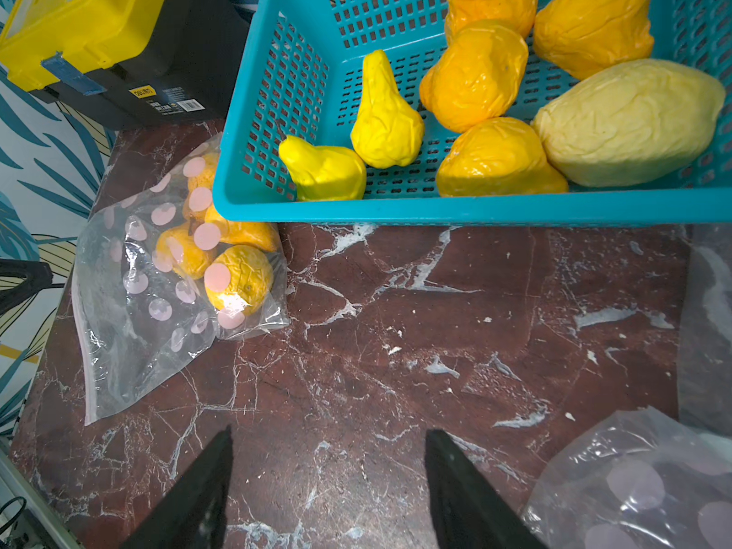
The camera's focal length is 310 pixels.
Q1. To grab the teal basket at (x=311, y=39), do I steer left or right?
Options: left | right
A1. left

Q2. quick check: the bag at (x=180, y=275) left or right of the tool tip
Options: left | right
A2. left

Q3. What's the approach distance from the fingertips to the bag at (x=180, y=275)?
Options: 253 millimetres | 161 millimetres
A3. 253 millimetres

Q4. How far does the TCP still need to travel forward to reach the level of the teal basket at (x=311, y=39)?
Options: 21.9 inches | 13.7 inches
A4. 13.7 inches

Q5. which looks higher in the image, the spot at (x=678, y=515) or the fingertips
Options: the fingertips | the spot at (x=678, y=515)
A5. the fingertips

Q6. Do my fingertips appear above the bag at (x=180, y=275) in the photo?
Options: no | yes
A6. no

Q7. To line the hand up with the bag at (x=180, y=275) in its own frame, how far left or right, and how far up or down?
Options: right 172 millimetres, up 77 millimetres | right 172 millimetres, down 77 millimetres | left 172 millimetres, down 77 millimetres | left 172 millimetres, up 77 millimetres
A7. left 172 millimetres, down 77 millimetres

